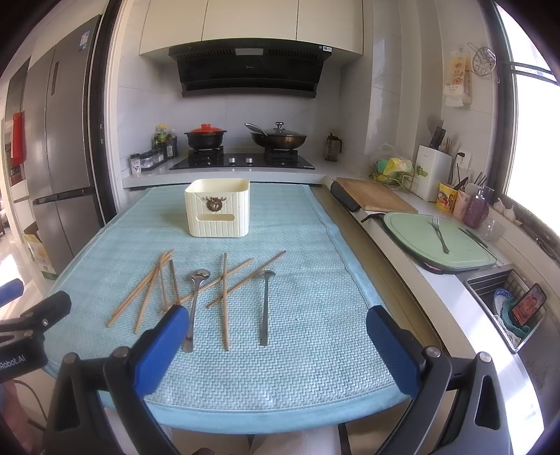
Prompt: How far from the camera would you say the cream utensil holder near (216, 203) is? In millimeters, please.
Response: The camera is 501 mm from the cream utensil holder near (216, 203).

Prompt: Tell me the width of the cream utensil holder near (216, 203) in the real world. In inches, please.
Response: Around 6.3 in across.

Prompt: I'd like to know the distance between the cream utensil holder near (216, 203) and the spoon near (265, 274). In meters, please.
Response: Somewhere around 0.213 m.

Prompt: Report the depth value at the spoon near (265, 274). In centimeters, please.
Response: The spoon near (265, 274) sits about 42.8 cm away.

